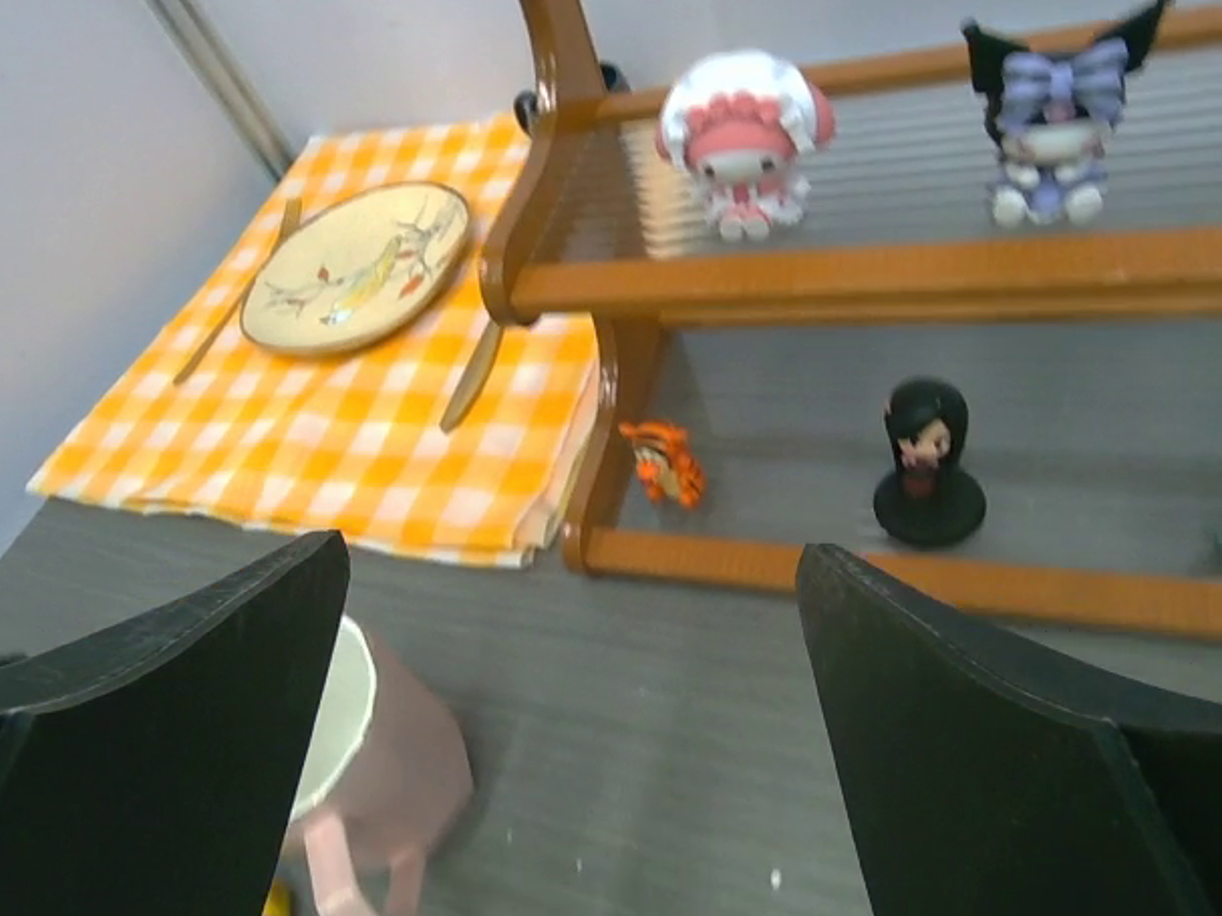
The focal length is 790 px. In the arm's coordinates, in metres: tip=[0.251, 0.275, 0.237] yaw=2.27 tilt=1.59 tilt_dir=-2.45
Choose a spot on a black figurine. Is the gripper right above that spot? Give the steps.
Black figurine: pixel (929, 502)
Going straight down, the gripper lands at: (759, 862)
Error right in the image ≈ 0.099 m
Error up in the image ≈ 0.133 m
Image right, in the arm's axes = (cos(yaw), sin(yaw)) = (cos(2.27), sin(2.27)) = (-0.644, 0.765)
Image up, in the arm's axes = (-sin(yaw), cos(yaw)) = (-0.765, -0.644)
Move = error right · image right + error up · image up = 0.099 · (-0.644, 0.765) + 0.133 · (-0.765, -0.644) = (-0.166, -0.010) m
New position = tip + move = (0.251, 0.275) + (-0.166, -0.010) = (0.085, 0.265) m
Length of the move = √((-0.166)² + (-0.010)²) = 0.166 m
Lined up (within 0.02 m)? 0.166 ≥ 0.02, so no
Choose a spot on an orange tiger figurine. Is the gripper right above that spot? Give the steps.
Orange tiger figurine: pixel (669, 472)
Going straight down, the gripper lands at: (759, 862)
Error right in the image ≈ -0.010 m
Error up in the image ≈ 0.157 m
Image right, in the arm's axes = (cos(yaw), sin(yaw)) = (cos(2.27), sin(2.27)) = (-0.644, 0.765)
Image up, in the arm's axes = (-sin(yaw), cos(yaw)) = (-0.765, -0.644)
Move = error right · image right + error up · image up = -0.010 · (-0.644, 0.765) + 0.157 · (-0.765, -0.644) = (-0.114, -0.109) m
New position = tip + move = (0.251, 0.275) + (-0.114, -0.109) = (0.137, 0.166) m
Length of the move = √((-0.114)² + (-0.109)²) = 0.158 m
Lined up (within 0.02 m)? 0.158 ≥ 0.02, so no
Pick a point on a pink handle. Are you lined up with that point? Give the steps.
Pink handle: pixel (347, 912)
Going straight down, the gripper lands at: (759, 862)
Error right in the image ≈ -0.117 m
Error up in the image ≈ -0.029 m
Image right, in the arm's axes = (cos(yaw), sin(yaw)) = (cos(2.27), sin(2.27)) = (-0.644, 0.765)
Image up, in the arm's axes = (-sin(yaw), cos(yaw)) = (-0.765, -0.644)
Move = error right · image right + error up · image up = -0.117 · (-0.644, 0.765) + (-0.029) · (-0.765, -0.644) = (0.098, -0.071) m
New position = tip + move = (0.251, 0.275) + (0.098, -0.071) = (0.349, 0.204) m
Length of the move = √(0.098² + (-0.071)²) = 0.121 m
Lined up (within 0.02 m)? 0.121 ≥ 0.02, so no
